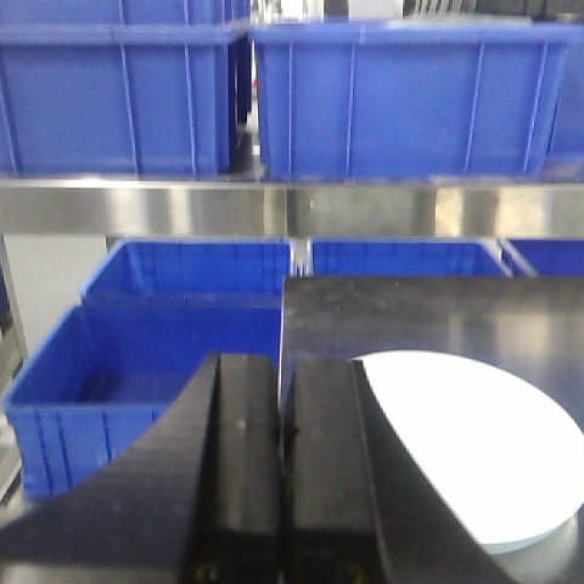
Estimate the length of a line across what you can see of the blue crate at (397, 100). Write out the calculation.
Actual size ≈ 32.2 cm
Endpoints: (259, 102), (556, 98)
Apparent size = sqrt((556 - 259)^2 + (102 - 98)^2) = 297 px
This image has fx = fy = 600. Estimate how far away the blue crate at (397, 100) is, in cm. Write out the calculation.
Depth = focal length * actual size / apparent size = 600 * 32.2 / 297 = 65.1 cm
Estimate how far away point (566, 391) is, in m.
0.470
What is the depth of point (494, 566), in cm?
6.5
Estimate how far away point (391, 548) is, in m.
0.066
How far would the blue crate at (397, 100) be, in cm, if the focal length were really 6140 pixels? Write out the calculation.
Depth = focal length * actual size / apparent size = 6140 * 32.2 / 297 = 665.7 cm
